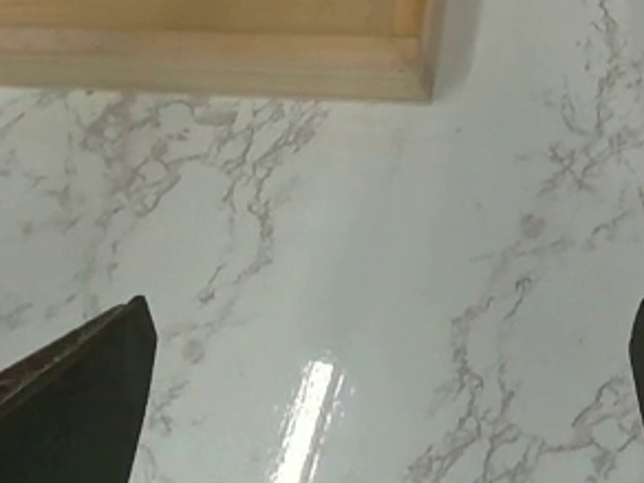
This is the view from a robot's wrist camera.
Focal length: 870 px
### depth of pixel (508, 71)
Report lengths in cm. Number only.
46.5

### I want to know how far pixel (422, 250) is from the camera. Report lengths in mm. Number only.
456

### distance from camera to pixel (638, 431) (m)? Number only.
0.404

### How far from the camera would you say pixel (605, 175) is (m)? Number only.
0.436

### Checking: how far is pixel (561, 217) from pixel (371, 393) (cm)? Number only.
13.4

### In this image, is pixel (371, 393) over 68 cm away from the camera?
No

